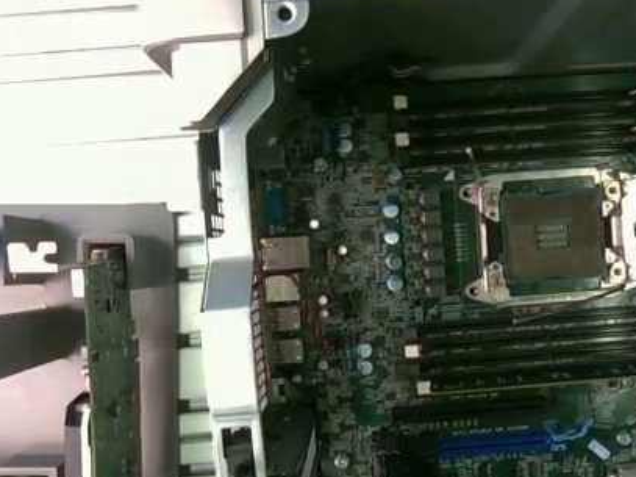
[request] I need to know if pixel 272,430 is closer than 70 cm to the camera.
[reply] Yes.
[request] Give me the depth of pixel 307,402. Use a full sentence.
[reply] Pixel 307,402 lies at roughly 35.0 cm from the camera.
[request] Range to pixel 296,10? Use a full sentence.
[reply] The distance from the camera to pixel 296,10 is 20.8 cm.
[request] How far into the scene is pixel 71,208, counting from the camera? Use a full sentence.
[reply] From where the picture was taken, pixel 71,208 is about 37.8 cm away.
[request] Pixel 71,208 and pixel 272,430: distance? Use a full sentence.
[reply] From pixel 71,208 to pixel 272,430 it is 18.4 cm.
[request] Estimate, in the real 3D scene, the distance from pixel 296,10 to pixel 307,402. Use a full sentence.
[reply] Pixel 307,402 lies at a distance from pixel 296,10 of about 22.1 cm.
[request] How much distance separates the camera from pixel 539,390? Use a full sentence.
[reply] Pixel 539,390 has a depth from the camera of 34.1 cm.
